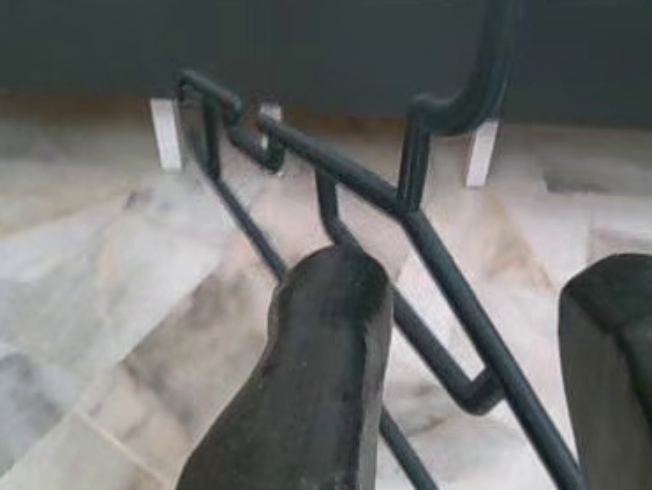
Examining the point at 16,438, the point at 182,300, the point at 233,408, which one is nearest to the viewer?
the point at 233,408

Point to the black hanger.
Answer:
(437, 240)

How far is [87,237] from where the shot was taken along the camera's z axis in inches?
48.77

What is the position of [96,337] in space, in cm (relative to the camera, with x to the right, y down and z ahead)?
(-33.2, 13.7, 108.0)

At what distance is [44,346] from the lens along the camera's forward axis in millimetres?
1067

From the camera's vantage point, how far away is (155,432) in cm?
96.6

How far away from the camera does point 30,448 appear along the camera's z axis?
0.947m

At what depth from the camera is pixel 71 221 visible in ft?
4.146

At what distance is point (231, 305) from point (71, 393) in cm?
25.9

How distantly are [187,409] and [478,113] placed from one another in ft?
3.023

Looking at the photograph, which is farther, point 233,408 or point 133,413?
point 133,413

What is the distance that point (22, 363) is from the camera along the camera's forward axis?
104.4 centimetres

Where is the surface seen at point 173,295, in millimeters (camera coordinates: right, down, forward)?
(-235, 81, 1148)

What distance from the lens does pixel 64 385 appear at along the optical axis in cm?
101.9

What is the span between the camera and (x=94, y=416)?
0.982m

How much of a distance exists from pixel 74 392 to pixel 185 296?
8.60 inches

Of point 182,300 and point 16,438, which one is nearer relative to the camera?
point 16,438

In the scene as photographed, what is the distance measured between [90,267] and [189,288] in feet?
0.539
